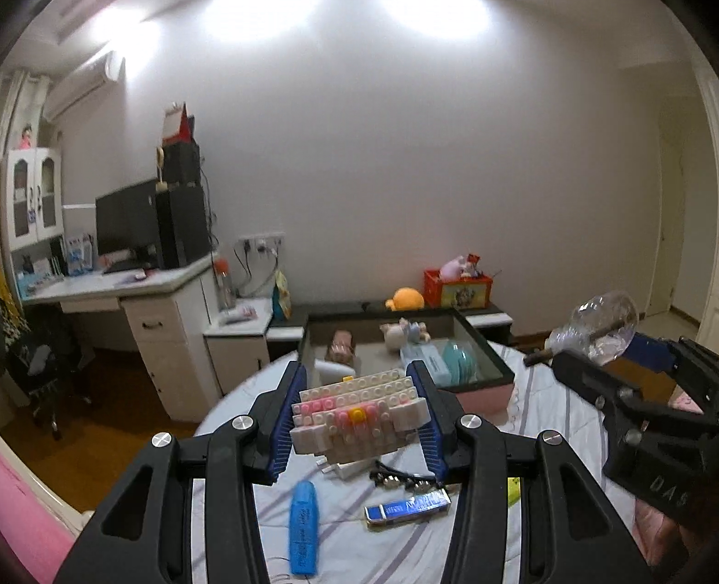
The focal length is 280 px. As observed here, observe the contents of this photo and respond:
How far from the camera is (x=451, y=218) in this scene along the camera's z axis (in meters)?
1.445

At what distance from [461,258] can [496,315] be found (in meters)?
0.341

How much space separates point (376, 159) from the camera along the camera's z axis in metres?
1.312

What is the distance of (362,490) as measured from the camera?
22.9 cm

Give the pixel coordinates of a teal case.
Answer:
(461, 362)

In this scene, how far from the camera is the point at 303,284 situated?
1.492 metres

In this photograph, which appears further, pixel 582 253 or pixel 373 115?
pixel 582 253

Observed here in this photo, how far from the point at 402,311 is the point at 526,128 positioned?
1.598 meters

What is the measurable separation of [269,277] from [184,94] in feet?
3.966

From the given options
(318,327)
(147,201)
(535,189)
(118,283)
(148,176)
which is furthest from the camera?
(535,189)

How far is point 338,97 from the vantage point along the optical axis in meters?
1.184

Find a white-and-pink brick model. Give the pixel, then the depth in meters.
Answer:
[355,417], 0.077 meters

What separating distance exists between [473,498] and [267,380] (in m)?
0.405

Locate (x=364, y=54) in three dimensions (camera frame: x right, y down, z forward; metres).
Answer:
(0.035, -1.256, 1.103)

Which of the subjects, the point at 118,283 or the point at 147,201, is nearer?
the point at 118,283

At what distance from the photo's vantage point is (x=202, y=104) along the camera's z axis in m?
1.107

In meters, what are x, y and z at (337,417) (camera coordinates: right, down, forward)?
(-0.006, 0.036, 0.077)

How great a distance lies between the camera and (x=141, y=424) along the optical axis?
1.037 meters

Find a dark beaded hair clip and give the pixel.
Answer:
[401,480]

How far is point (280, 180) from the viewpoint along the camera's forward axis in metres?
1.303

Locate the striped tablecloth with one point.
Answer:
[341, 544]
